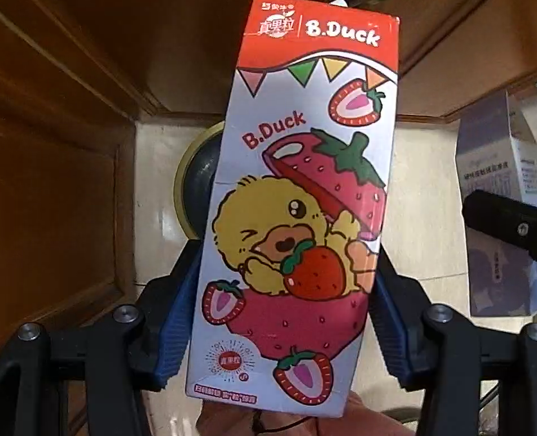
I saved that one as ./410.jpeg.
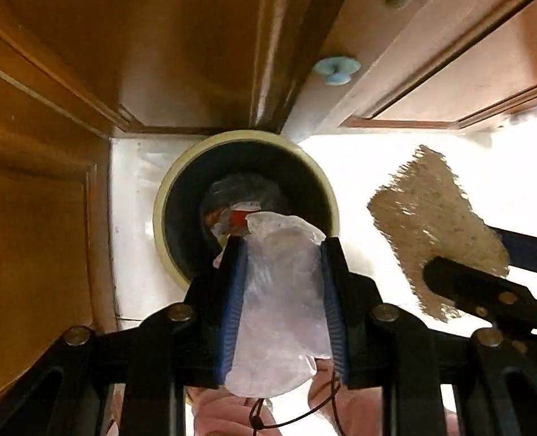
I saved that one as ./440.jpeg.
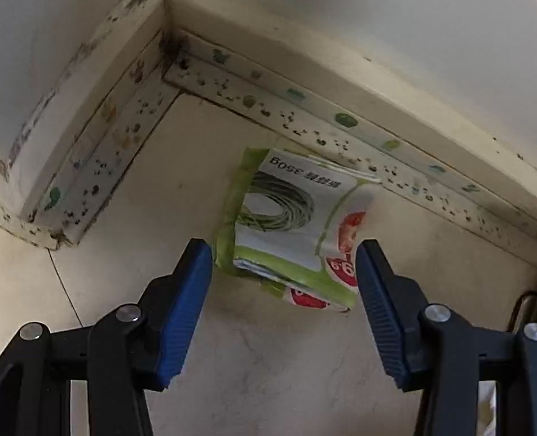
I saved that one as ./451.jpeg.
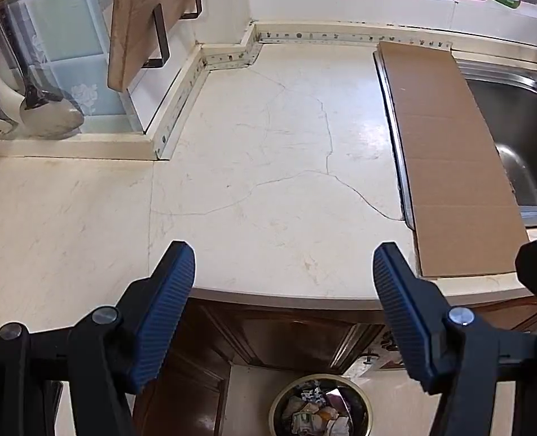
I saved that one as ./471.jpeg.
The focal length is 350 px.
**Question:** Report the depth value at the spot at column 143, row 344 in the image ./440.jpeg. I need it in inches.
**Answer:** 2.8 inches

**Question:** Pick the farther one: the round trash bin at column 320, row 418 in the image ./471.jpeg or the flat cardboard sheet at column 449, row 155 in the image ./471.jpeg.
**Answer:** the round trash bin

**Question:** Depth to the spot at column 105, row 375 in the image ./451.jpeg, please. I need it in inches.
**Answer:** 2.7 inches

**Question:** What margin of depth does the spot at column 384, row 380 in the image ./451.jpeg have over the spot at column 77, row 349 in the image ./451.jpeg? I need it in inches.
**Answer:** 5.7 inches

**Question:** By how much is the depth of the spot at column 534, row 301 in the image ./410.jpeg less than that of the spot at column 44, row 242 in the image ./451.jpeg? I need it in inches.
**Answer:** 2.3 inches

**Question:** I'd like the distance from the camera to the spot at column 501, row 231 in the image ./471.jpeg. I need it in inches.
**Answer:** 14.8 inches

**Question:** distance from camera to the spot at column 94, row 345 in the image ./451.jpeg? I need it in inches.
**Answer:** 3.0 inches

